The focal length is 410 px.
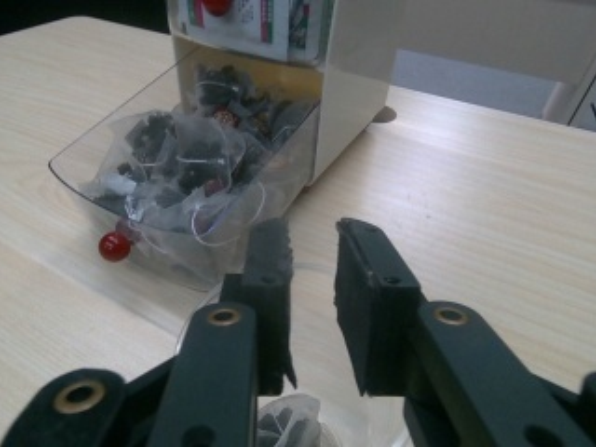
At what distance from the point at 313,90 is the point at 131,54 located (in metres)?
0.364

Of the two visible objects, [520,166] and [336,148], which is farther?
[520,166]

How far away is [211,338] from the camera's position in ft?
0.210

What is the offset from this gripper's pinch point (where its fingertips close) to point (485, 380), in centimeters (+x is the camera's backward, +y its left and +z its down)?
(5.6, -2.3, 1.5)

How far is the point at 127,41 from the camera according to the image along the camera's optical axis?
56.0 centimetres

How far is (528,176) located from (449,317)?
1.123 feet

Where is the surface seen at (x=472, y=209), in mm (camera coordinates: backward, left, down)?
(-322, -135, -11)

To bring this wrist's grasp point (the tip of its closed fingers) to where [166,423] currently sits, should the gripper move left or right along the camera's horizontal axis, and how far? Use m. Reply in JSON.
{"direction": "left", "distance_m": 0.018}

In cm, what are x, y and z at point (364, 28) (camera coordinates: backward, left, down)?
(-27.6, -4.4, -13.2)

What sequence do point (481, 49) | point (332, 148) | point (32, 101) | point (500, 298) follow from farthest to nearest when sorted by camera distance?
point (481, 49), point (32, 101), point (332, 148), point (500, 298)

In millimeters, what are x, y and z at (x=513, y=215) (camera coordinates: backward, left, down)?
(-320, -165, -6)

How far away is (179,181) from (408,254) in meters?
0.160

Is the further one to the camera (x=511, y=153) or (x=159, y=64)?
(x=159, y=64)

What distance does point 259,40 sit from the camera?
0.798ft

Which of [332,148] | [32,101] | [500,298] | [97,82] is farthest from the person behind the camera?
[97,82]

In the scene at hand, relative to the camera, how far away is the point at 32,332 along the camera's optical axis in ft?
0.708

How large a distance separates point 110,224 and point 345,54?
0.586 ft

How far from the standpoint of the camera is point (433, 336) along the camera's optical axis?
0.067 meters

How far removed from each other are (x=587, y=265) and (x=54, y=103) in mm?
499

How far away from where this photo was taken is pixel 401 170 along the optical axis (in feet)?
1.172

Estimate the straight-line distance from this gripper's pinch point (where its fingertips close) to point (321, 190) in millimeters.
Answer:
218

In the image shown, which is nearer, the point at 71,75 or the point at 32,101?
the point at 32,101

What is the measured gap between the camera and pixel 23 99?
41.6 centimetres

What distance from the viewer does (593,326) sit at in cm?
24.7

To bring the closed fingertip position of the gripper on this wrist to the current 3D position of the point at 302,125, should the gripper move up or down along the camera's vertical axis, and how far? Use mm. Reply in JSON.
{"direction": "up", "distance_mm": 67}

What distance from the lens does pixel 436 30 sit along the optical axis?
136.5cm

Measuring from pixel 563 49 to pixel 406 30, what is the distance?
47.3cm
